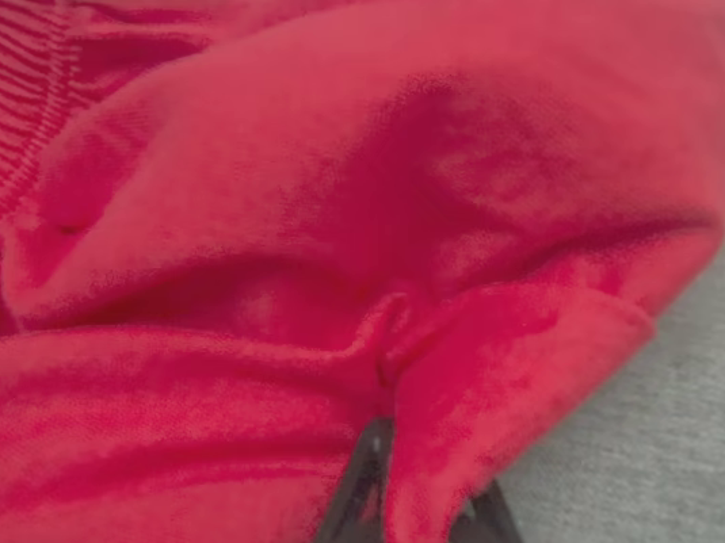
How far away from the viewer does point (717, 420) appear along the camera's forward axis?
0.319 ft

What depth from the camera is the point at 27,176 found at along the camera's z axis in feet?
0.400

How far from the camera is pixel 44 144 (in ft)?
0.402

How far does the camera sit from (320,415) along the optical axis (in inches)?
3.75

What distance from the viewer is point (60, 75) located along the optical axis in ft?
0.397

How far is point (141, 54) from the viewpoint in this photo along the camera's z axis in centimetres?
12.0

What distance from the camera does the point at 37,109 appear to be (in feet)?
0.401
